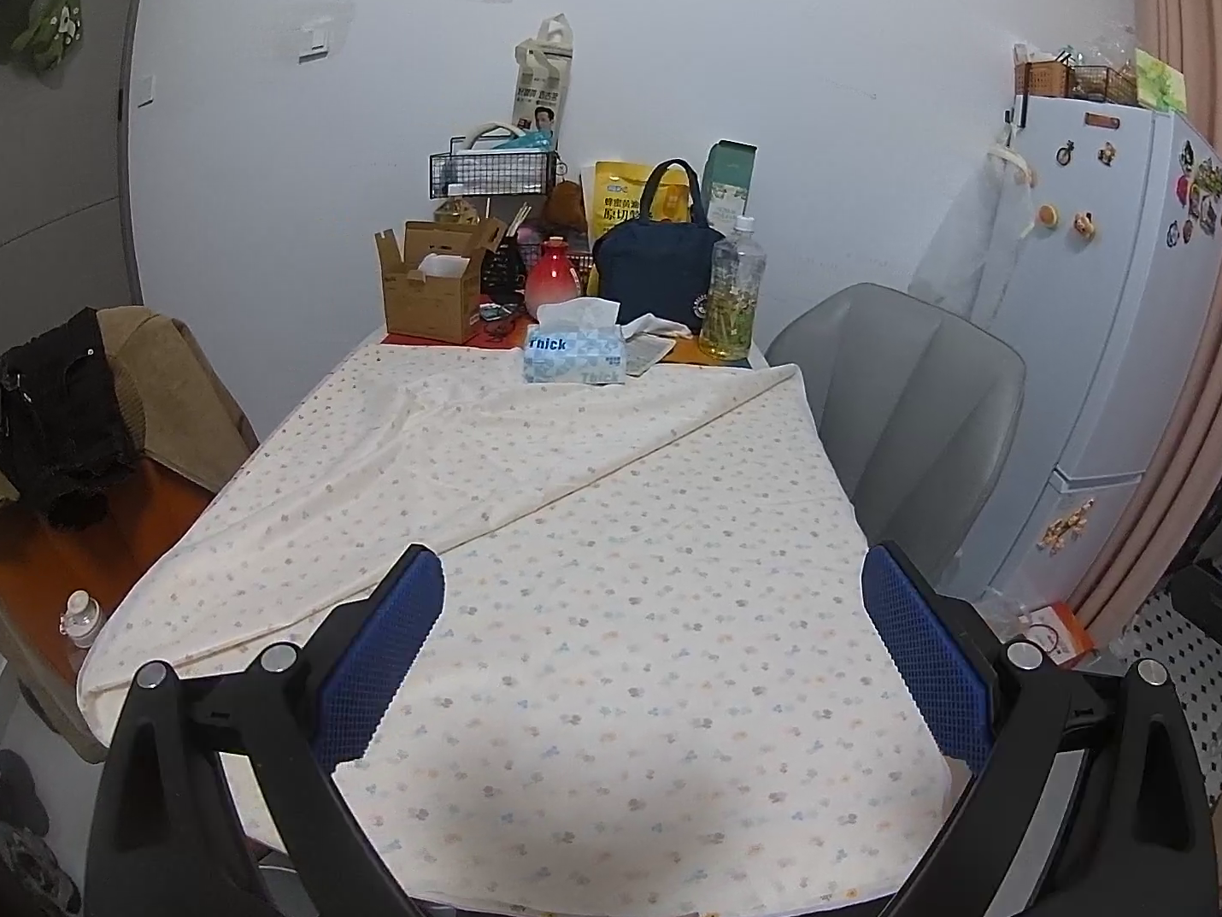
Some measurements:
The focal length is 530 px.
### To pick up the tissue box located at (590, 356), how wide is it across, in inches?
2.8

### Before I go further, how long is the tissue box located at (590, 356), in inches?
5.3

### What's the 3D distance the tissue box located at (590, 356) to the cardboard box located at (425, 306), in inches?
12.3

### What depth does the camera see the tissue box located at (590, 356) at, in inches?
27.1

